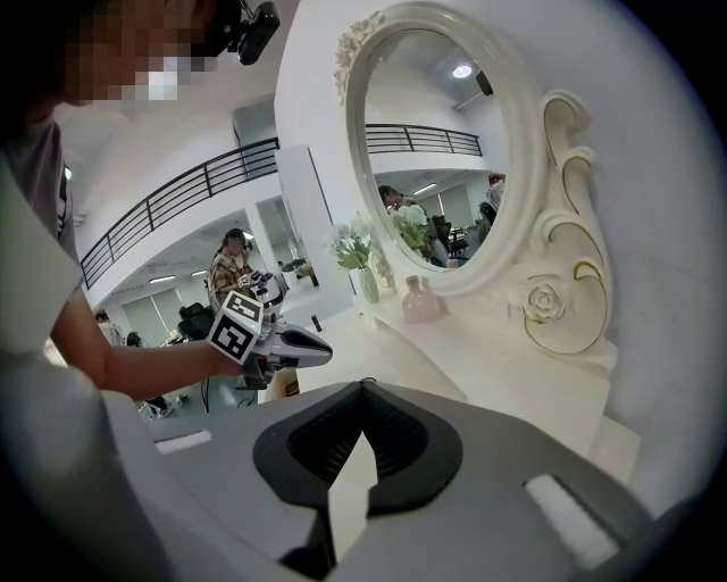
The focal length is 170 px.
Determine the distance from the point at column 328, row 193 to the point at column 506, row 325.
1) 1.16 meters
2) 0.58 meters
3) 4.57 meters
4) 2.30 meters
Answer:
1
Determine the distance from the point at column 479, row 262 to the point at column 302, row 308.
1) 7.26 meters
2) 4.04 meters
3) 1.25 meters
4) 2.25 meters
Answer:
3
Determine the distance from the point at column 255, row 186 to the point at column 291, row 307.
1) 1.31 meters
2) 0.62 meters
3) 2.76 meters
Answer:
3
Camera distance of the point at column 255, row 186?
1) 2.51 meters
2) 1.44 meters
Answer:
1
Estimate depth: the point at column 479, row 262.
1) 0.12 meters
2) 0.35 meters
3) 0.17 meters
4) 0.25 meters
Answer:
4
